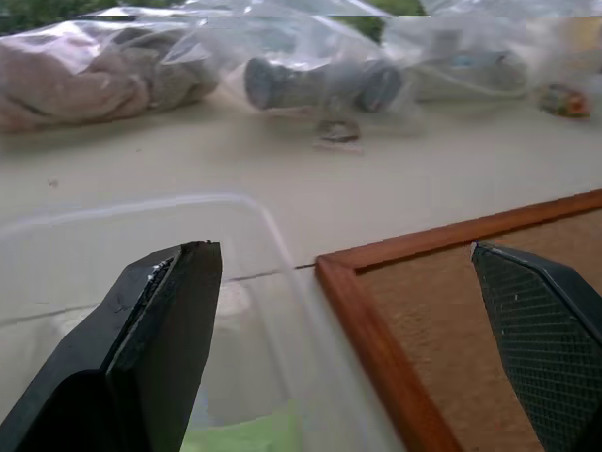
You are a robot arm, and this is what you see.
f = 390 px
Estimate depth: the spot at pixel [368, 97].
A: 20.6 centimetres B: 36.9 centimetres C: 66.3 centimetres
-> B: 36.9 centimetres
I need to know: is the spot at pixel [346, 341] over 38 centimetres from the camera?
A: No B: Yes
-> A: No
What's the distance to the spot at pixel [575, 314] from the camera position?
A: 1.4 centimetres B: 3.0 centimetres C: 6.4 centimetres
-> C: 6.4 centimetres
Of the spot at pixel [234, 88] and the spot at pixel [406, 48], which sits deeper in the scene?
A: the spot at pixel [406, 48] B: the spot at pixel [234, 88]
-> A: the spot at pixel [406, 48]
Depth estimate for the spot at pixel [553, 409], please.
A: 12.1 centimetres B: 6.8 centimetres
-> B: 6.8 centimetres
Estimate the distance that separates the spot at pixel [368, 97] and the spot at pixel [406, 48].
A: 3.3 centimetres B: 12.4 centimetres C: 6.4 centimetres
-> C: 6.4 centimetres
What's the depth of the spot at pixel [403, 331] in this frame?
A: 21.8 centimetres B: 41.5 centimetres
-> A: 21.8 centimetres
